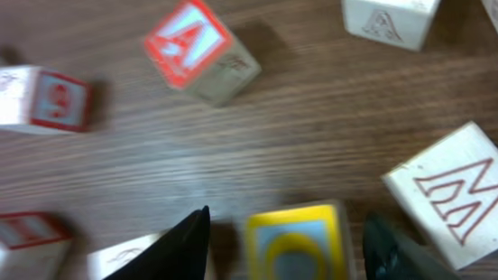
Input: Suppose the red-framed cube at pixel <207, 66> and the red-faced cube at pixel <42, 95> swapped spots. In the image, which side of the red-framed cube at pixel <207, 66> would the red-faced cube at pixel <42, 95> then be on: left or right?
Output: Right.
Input: Which is horizontally closer to the image's left edge, the red-framed cube at pixel <207, 66> or the red-faced cube at pixel <42, 95>?
Output: The red-faced cube.
